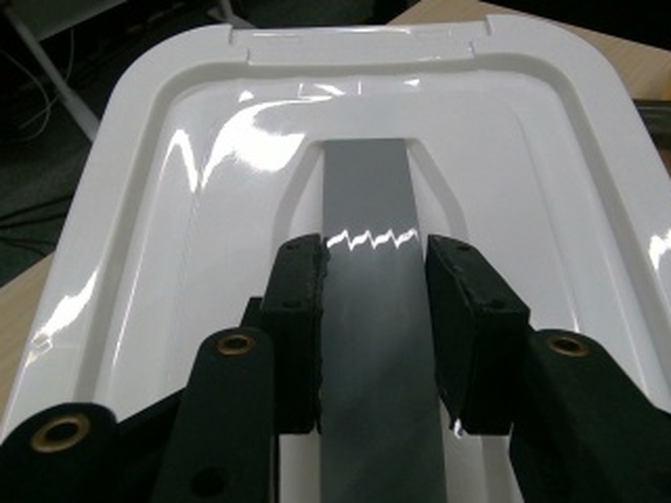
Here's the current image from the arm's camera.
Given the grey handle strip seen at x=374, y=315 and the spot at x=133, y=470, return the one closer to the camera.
That's the spot at x=133, y=470.
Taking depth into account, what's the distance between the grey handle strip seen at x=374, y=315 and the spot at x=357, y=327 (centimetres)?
Estimated: 0.5 centimetres.
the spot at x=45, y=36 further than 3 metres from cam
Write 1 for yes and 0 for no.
0
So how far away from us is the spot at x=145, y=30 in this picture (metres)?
Approximately 2.055 metres.
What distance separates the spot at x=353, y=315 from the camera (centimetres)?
Somewhere near 9.5 centimetres.
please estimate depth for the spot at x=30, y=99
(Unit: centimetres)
Its depth is about 180.0 centimetres.
